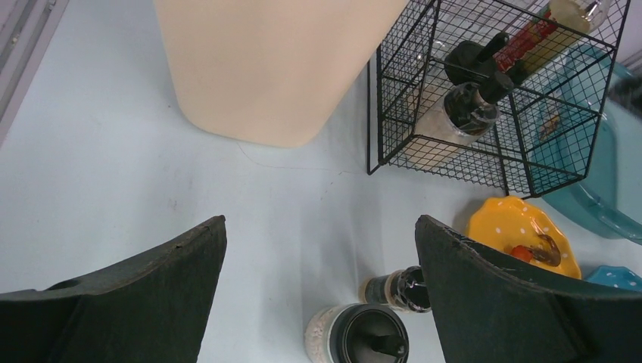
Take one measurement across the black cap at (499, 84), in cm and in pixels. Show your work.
Physical size ≈ 3.1 cm
Endpoints: (483, 98), (508, 77)
Size in pixels = √((508 − 483)² + (98 − 77)²) = 33 px
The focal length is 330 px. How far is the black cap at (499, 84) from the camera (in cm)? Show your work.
Depth = focal length × physical size ÷ size in pixels = 330 × 3.1 ÷ 33 = 31.0 cm
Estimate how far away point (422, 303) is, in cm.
29.2
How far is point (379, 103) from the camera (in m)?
0.453
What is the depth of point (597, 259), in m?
0.523
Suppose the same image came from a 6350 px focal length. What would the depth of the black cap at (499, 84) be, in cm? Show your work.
Depth = focal length × physical size ÷ size in pixels = 6350 × 3.1 ÷ 33 = 596.5 cm
